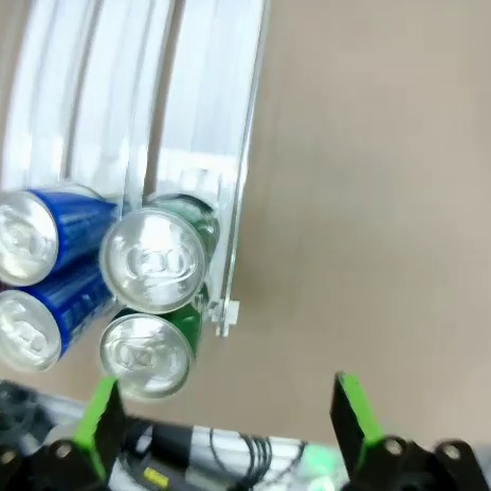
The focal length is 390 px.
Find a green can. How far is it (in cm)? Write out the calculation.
Pixel: (158, 259)
Edge pixels: (108, 234), (208, 268)
Span in pixels = sqrt((208 - 108)**2 + (268 - 234)**2) = 106 px
Actual span ~ 5.0 cm
Distance = focal length * actual span / span in pixels = 390 * 5.0 / 106 = 18.4 cm
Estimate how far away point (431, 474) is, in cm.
8.2
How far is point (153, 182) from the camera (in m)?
0.304
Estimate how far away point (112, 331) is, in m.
0.185
